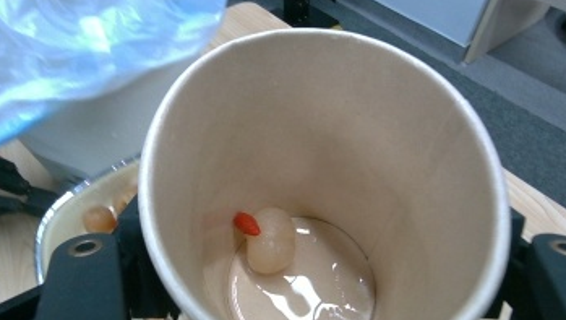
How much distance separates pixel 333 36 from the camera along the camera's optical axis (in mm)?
94

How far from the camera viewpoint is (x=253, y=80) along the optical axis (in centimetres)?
9.9

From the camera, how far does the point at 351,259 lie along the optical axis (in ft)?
0.52

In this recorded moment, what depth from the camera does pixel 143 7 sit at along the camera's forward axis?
231mm

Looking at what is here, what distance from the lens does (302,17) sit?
164.7 centimetres

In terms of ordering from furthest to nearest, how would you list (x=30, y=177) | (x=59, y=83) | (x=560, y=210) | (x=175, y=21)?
(x=30, y=177) > (x=560, y=210) > (x=175, y=21) > (x=59, y=83)

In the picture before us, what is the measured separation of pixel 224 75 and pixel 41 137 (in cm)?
27.4

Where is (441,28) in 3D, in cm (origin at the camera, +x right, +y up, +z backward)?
(68.3, 56.7, -152.0)

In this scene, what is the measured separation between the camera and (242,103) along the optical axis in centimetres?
10.4

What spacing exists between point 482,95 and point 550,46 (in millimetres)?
522

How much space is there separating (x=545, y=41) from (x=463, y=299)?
2.01m

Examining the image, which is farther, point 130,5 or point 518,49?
point 518,49

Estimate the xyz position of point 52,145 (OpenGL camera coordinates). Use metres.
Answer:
(-0.201, 0.013, -0.299)

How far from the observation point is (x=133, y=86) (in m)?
0.27

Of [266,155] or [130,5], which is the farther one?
[130,5]

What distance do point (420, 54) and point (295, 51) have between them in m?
1.64

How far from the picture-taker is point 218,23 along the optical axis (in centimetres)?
29.0

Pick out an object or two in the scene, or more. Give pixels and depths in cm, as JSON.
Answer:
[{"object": "blue bag", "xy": [68, 33], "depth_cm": 20.3}]
